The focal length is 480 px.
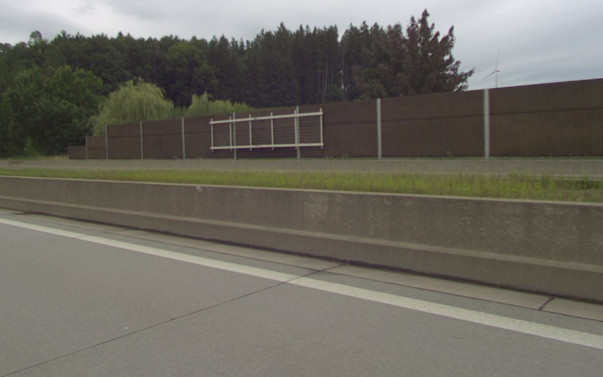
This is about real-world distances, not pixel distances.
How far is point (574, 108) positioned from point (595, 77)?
4.89ft

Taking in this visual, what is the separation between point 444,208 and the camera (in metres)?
6.12

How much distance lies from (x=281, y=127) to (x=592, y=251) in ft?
92.8

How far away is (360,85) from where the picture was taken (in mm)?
31650

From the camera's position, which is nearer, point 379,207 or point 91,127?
point 379,207

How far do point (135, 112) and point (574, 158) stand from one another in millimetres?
49643

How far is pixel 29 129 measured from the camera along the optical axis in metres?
66.3

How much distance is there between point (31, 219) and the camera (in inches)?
446

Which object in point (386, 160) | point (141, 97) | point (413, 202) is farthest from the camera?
point (141, 97)

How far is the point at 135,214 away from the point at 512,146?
790 inches

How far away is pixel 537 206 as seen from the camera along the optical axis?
552 cm

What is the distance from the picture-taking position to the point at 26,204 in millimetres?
13196

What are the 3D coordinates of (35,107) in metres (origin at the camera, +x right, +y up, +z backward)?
(-35.73, 10.54, -61.42)

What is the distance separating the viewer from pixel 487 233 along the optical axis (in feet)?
19.3

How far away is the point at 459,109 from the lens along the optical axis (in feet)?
84.0

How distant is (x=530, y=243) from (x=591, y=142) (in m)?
20.0

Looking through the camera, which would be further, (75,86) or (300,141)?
(75,86)

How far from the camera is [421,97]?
87.9ft

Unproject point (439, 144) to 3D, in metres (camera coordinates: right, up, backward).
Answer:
(7.39, 2.35, -26.46)

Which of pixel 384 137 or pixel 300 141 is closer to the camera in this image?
pixel 384 137

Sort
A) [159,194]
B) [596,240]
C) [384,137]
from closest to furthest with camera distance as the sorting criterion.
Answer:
[596,240] < [159,194] < [384,137]

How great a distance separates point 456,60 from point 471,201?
88.3ft

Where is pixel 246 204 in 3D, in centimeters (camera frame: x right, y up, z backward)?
(-95, -26, -812)
